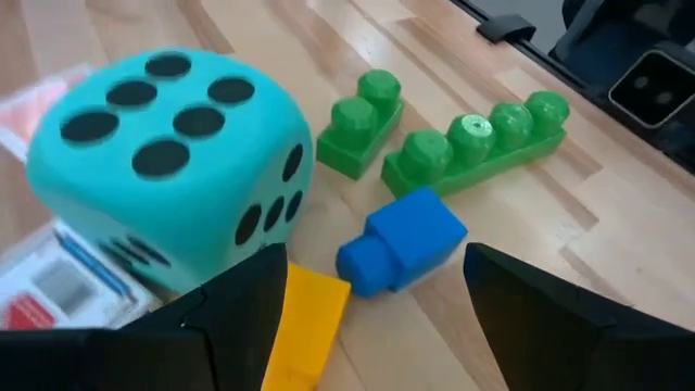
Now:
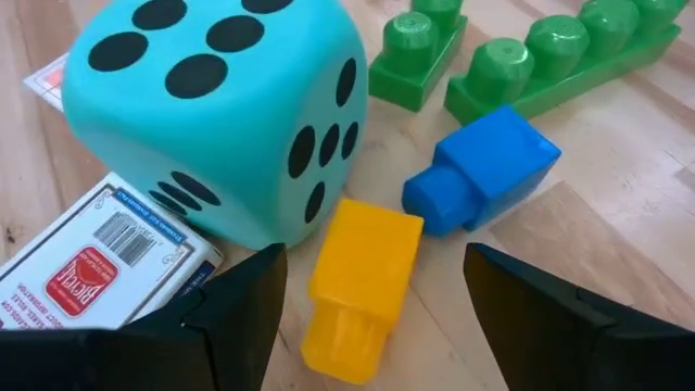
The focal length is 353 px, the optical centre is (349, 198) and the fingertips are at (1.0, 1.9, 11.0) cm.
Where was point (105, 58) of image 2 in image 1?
[78, 132]
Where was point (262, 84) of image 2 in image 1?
[218, 170]
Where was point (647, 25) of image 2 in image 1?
[541, 128]
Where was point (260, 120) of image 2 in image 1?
[213, 200]
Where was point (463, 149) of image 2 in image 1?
[388, 224]
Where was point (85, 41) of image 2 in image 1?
[59, 114]
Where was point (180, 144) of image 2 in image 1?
[138, 215]
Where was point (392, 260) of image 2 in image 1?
[320, 320]
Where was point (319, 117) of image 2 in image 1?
[266, 194]
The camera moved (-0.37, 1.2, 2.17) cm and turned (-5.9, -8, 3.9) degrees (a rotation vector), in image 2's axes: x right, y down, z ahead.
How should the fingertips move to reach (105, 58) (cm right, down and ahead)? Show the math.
Same point in image 1: (78, 132)
Lens distortion: small
Corrected for the turn = (78, 132) rotated by (5.9, 8, -3.9) degrees = (140, 117)
Disparity in y = 117 - 58 = 59 px
Pixels from centre = 117 - 198 = -81 px
Depth = (focal length × move down - pixels from centre × move ahead) / disparity = (353 × 1.2 - (-81) × 2.17) / 59 = (423.6 - (-175.77)) / 59 = 599.37 / 59 = 10.2 cm
Right of the camera ≈ -7.2 cm
Down from the camera ≈ -4.1 cm
From the fingertips = (right, down, depth) - fingertips = (-7.2, -4.1, 10.2) - (1.0, 1.9, 11.0) = (-8.2, -6.0, -0.8) cm
Between the fingers? no
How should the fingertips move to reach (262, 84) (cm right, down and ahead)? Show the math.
Same point in image 1: (218, 170)
Lens distortion: small
Corrected for the turn = (218, 170) rotated by (5.9, 8, -3.9) degrees = (268, 142)
Disparity in y = 142 - 84 = 58 px
Pixels from centre = 142 - 198 = -56 px
Depth = (focal length × move down - pixels from centre × move ahead) / disparity = (353 × 1.2 - (-56) × 2.17) / 58 = (423.6 - (-121.52)) / 58 = 545.12 / 58 = 9.4 cm
Right of the camera = (x - centre x) × depth / focal length = (262 - 349) × 9.4 / 353 = -2.3 cm
Down from the camera = (y - centre y) × depth / focal length = (84 - 198) × 9.4 / 353 = -3.0 cm
From the fingertips = (right, down, depth) - fingertips = (-2.3, -3.0, 9.4) - (1.0, 1.9, 11.0) = (-3.3, -4.9, -1.6) cm
Between the fingers? no
